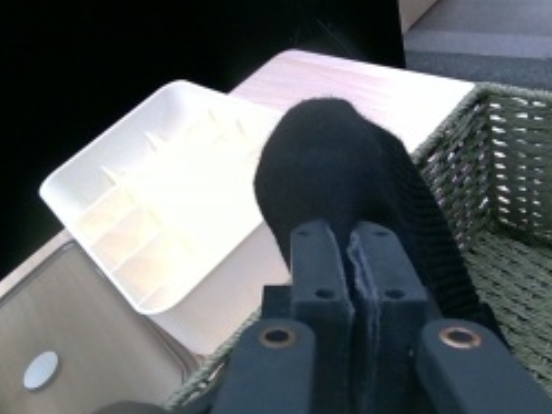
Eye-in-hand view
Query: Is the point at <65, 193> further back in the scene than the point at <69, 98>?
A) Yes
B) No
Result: B) No
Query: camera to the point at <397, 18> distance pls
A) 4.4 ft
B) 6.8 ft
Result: A) 4.4 ft
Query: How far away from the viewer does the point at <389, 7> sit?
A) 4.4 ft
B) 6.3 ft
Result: A) 4.4 ft
